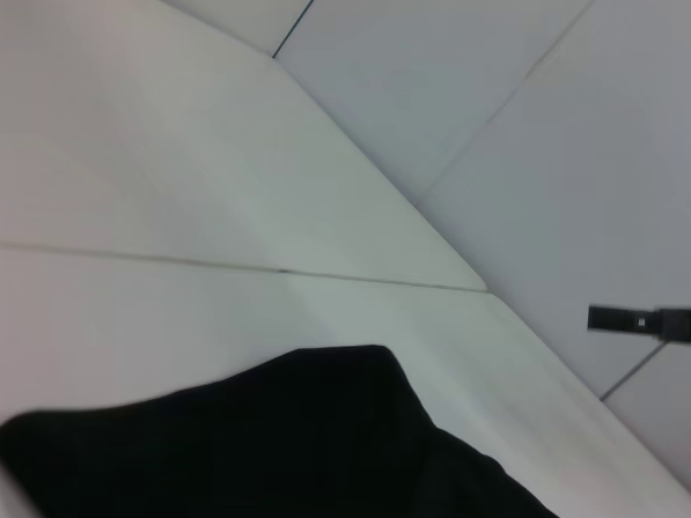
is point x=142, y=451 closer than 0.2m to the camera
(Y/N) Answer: N
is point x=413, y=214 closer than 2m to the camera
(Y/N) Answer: Y
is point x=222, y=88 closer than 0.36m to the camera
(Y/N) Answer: N
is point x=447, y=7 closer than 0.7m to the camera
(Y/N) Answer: N
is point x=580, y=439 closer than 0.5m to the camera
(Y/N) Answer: N
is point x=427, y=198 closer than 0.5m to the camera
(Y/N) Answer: N
